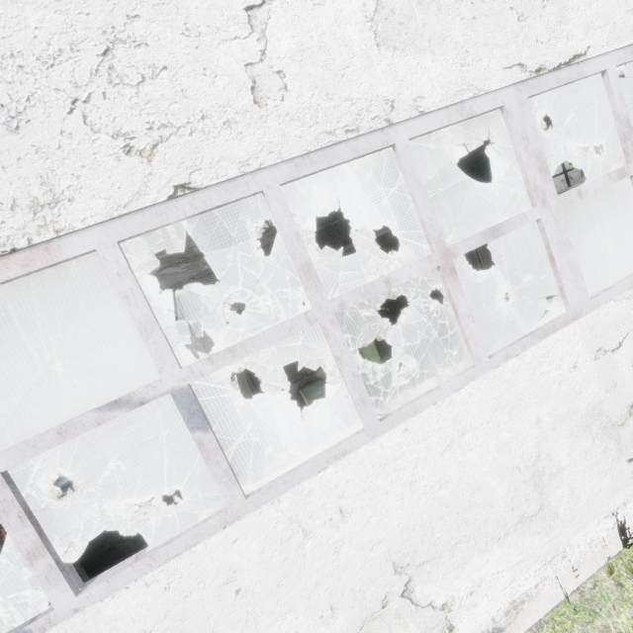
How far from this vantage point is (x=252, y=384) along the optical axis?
27.9 ft

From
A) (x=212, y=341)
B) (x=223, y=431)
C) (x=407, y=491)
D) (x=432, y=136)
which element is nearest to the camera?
(x=407, y=491)

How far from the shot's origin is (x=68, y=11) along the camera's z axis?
7.13 feet

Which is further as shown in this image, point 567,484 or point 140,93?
point 567,484

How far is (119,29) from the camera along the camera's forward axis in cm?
225

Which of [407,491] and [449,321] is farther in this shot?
[449,321]

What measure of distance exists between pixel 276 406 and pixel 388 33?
8.36 m

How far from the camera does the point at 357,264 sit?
22.1 metres

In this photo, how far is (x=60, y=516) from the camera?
681 cm

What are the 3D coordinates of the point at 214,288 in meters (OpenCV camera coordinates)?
(-6.39, -1.76, 19.77)

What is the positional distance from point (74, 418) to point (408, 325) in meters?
14.8

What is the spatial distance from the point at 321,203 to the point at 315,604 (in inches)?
536

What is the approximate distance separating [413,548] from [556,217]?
3611mm

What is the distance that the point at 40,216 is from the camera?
216cm

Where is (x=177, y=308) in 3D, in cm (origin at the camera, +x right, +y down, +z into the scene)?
(-846, -51, 1927)

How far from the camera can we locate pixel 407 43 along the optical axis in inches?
111

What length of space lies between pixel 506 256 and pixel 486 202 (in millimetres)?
15986

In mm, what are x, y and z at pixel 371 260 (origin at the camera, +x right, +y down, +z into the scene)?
(2862, -2913, 16500)

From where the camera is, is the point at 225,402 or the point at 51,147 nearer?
the point at 51,147

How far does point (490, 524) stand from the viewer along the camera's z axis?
3162 mm

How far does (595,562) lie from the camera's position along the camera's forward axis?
354 cm

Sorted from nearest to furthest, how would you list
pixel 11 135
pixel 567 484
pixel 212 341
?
pixel 11 135 < pixel 567 484 < pixel 212 341

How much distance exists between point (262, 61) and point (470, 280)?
32.8 ft
